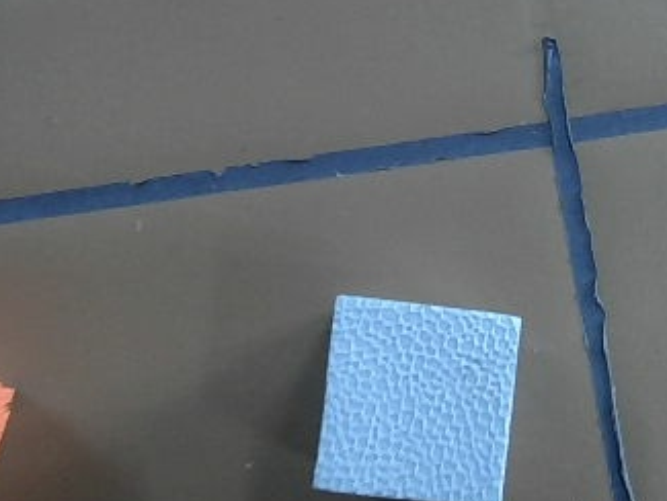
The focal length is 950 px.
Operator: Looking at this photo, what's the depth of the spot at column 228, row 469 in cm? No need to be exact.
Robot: 36 cm
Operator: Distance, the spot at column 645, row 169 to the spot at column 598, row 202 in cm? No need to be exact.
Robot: 2 cm
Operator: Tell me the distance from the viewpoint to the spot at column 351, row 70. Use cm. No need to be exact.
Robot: 37 cm
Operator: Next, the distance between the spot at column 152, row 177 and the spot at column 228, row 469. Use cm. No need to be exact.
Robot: 11 cm
